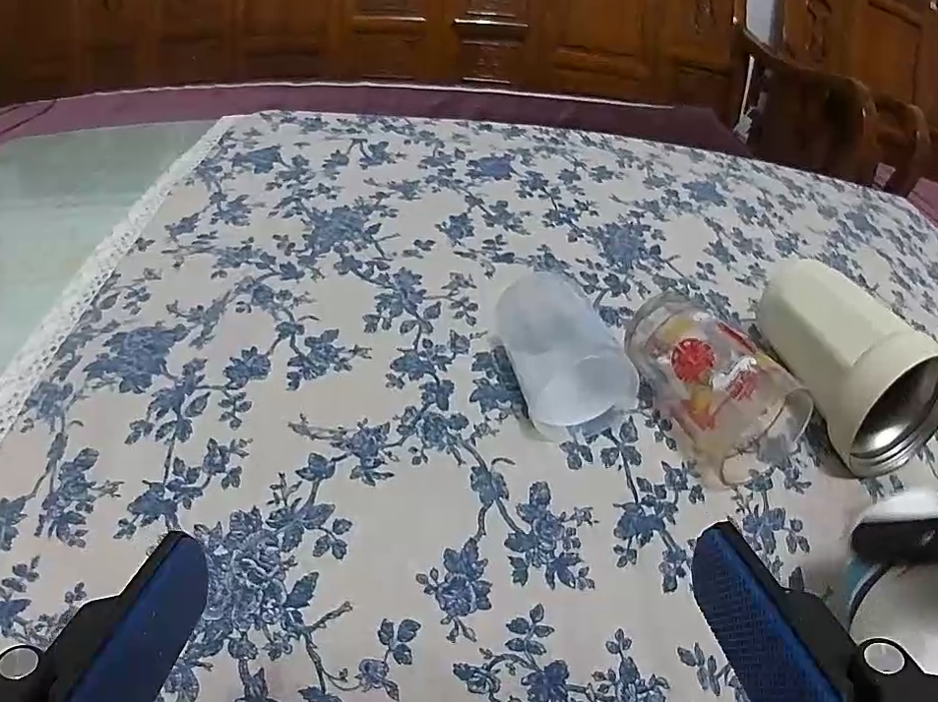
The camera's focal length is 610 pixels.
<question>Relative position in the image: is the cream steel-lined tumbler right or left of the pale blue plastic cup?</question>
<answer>Right.</answer>
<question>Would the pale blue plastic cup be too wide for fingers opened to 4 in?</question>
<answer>No.</answer>
